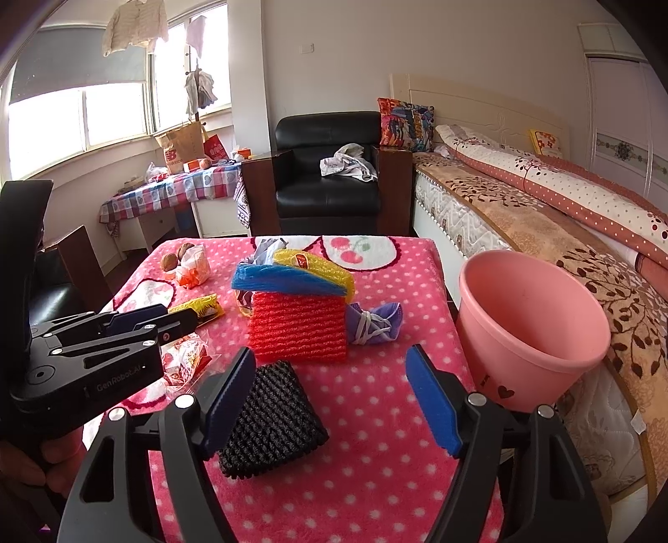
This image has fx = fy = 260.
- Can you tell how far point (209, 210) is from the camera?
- around 1.423 m
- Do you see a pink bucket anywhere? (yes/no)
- yes
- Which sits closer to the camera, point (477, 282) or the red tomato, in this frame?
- no red tomato visible
